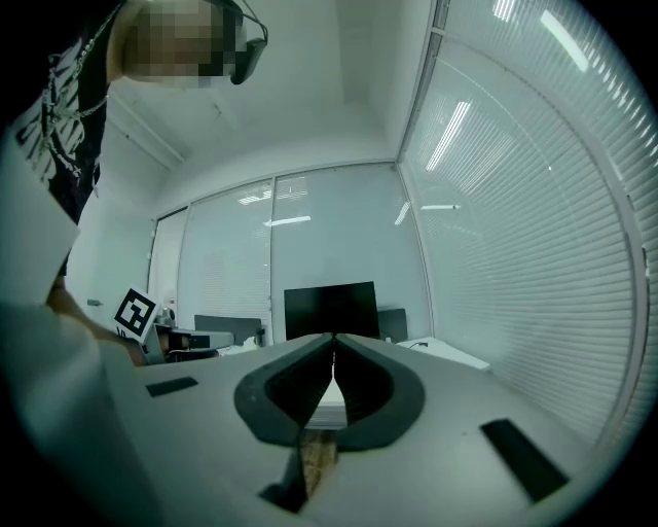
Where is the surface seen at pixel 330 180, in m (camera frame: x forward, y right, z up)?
(1.422, -0.007, 0.775)

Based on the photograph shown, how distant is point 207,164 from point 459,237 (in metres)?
3.145

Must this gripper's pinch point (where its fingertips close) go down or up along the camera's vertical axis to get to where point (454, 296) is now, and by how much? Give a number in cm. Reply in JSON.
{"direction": "down", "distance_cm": 17.5}

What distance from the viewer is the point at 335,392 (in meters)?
0.535

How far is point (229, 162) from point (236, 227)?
1.130m

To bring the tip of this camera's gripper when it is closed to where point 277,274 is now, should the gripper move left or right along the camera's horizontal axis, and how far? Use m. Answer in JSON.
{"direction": "left", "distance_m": 0.454}

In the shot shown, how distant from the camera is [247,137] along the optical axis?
177.7cm

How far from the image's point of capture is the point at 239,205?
1.493 m

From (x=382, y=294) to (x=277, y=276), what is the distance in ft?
2.873

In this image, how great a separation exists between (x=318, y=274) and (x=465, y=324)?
3.474ft

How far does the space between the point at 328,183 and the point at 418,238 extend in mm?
970

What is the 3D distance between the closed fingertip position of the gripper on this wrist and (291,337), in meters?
1.030

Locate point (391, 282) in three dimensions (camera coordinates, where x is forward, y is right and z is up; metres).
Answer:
(1.153, 0.466, -0.178)

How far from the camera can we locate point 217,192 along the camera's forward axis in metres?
1.571

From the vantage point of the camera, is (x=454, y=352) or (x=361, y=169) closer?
(x=454, y=352)

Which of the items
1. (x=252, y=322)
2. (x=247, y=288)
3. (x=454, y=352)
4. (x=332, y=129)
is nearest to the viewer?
(x=454, y=352)

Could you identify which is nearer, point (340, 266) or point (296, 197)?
point (340, 266)

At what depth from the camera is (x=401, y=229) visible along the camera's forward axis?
123.4 cm

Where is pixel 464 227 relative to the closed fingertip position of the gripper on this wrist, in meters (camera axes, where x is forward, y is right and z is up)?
(0.563, 0.716, 0.222)

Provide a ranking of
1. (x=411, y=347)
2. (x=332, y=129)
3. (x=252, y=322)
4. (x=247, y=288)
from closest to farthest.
(x=411, y=347) < (x=252, y=322) < (x=247, y=288) < (x=332, y=129)

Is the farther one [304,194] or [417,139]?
[304,194]

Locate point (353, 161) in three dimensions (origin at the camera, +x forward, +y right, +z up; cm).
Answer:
(142.8, 22.5, 101.3)

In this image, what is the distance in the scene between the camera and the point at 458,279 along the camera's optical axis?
0.757 meters

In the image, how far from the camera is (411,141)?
1.000 meters

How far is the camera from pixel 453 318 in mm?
792

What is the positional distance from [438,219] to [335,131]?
1.619 metres

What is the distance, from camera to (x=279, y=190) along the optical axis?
4.814 feet
